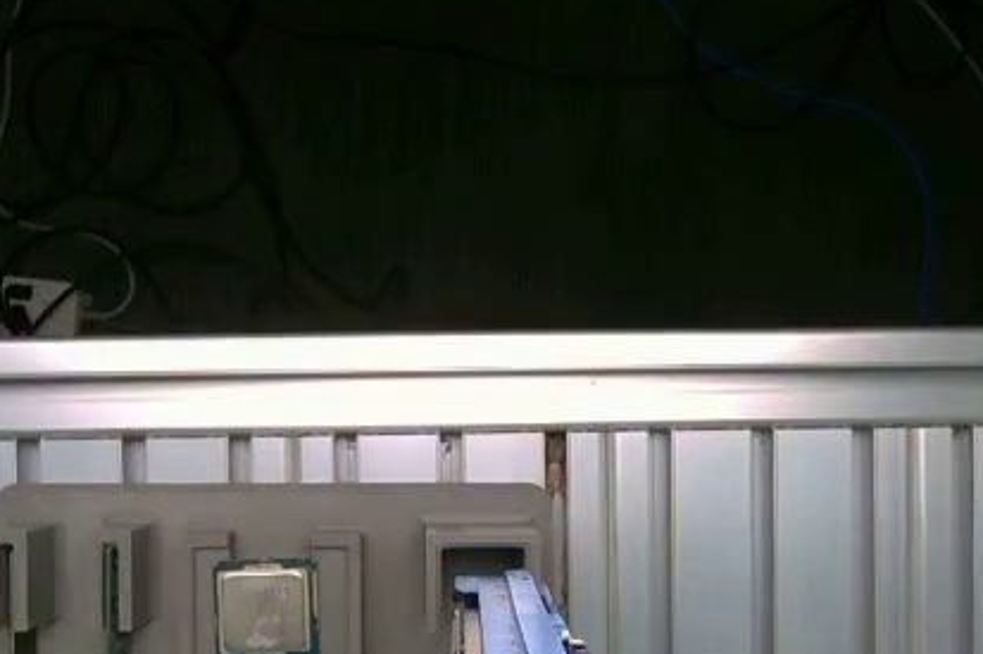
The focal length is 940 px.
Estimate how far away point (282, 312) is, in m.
1.185
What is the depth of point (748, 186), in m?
1.202
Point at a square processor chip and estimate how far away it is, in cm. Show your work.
Position in the image: (265, 600)
Endpoints: (217, 612), (315, 612)
Span in pixels = 315 - 217 = 98 px
Physical span ≈ 3.5 cm
Depth = focal length * physical span / span in pixels = 940 * 3.5 / 98 = 33.6 cm
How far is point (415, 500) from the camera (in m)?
0.353
